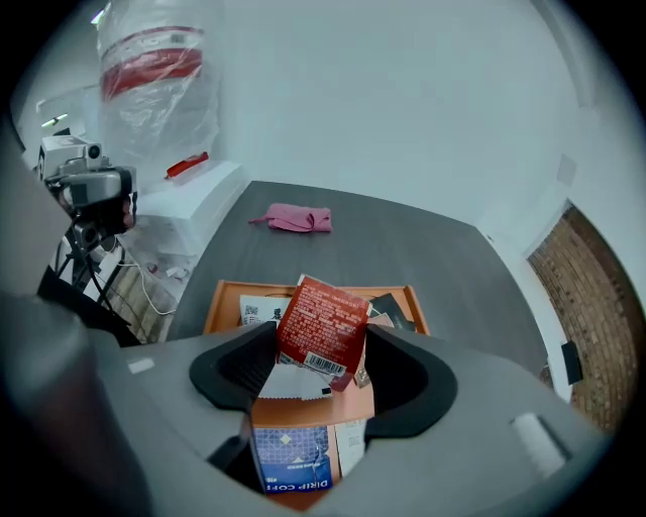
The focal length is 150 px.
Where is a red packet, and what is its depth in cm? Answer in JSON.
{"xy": [321, 326], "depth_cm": 8.5}
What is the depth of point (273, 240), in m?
0.314
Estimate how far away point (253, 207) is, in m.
0.384
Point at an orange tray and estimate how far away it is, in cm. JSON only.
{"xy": [227, 302], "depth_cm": 14.7}
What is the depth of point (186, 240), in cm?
23.7
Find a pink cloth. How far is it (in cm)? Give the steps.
Location: (294, 218)
Endpoints: (263, 215), (330, 222)
Apparent span = √((330 − 263)² + (222 − 215)²) = 67 px
Actual span ≈ 15.9 cm
Distance from the camera = focal length × actual span ÷ apparent span = 150 × 15.9 ÷ 67 = 35.6 cm
